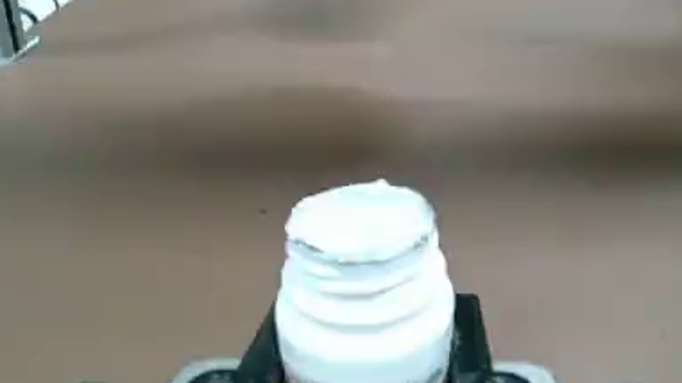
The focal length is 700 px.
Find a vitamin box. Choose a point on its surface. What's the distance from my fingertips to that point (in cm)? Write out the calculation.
Where the fingertips would meet: pixel (379, 328), depth: about 15.6 cm
Vitamin box: pixel (362, 342), depth: about 11.8 cm
Forward = object depth - fingertip depth = 11.8 - 15.6 = -3.8 cm
Right of the fingertips: about -0.1 cm
Down from the fingertips: about -1.0 cm
Total distance = sqrt(forward^2 + right^2 + down^2) = sqrt((-3.8)^2 + (-0.1)^2 + (-1.0)^2) = 3.9 cm
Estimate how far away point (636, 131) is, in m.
0.522
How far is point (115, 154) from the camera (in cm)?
47.2
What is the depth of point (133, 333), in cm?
32.2
